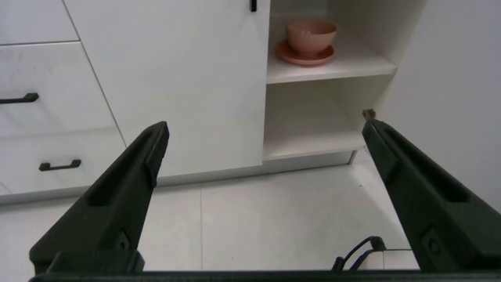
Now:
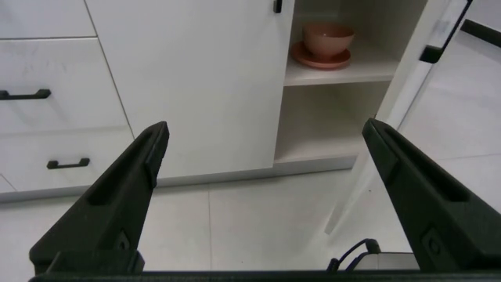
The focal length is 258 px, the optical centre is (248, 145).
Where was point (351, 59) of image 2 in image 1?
[335, 54]
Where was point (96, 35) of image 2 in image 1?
[79, 39]
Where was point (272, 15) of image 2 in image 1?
[249, 14]
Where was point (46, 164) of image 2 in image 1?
[38, 166]
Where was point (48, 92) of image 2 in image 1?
[36, 95]
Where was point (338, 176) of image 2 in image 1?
[329, 172]
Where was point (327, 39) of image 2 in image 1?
[310, 36]
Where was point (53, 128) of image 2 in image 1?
[43, 130]
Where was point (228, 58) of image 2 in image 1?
[210, 57]
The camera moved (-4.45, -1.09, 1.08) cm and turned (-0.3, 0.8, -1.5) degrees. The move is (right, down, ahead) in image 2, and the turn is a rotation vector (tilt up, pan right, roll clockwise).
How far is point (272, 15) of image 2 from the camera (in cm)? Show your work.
In image 1: (249, 14)
Lens distortion: small
Without the rotation = (249, 14) rotated by (0.3, -0.8, 1.5) degrees = (249, 12)
Shift in x = 249 - 272 = -23 px
Pixels from centre = 249 - 248 = 1 px
Depth = (focal length × move right - pixels from centre × move ahead) / shift = (258 × (-4.45) - 1 × 1.08) / (-23) = (-1148.1 - 1.08) / (-23) = -1149.18 / (-23) = 50.0 cm
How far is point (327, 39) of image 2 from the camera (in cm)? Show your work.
In image 1: (310, 36)
Lens distortion: small
Without the rotation = (310, 36) rotated by (0.3, -0.8, 1.5) degrees = (309, 36)
Shift in x = 309 - 327 = -18 px
Pixels from centre = 309 - 248 = 61 px
Depth = (focal length × move right - pixels from centre × move ahead) / shift = (258 × (-4.45) - 61 × 1.08) / (-18) = (-1148.1 - 65.88) / (-18) = -1213.98 / (-18) = 67.4 cm
